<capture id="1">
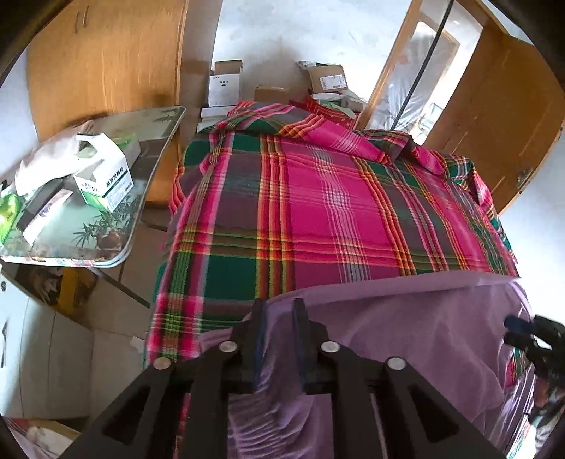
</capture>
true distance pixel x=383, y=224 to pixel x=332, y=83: 102.0 cm
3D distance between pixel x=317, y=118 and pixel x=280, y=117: 8.0 cm
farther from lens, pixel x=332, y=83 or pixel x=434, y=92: pixel x=434, y=92
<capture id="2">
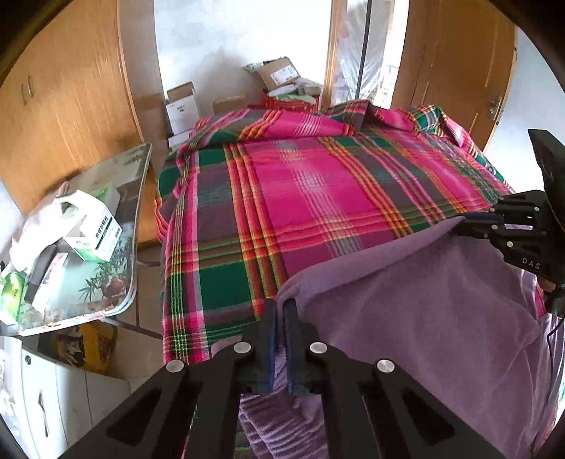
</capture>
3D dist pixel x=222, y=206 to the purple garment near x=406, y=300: 18.2 cm
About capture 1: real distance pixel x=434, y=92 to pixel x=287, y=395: 209.5 cm
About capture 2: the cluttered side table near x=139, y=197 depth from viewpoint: 40.6 cm
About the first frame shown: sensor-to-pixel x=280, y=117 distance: 29.7 cm
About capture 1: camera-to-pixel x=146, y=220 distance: 88.3 cm
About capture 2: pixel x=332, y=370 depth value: 6.3 cm
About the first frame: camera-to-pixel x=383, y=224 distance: 22.9 cm
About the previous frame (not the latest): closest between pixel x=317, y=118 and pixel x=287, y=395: pixel x=287, y=395
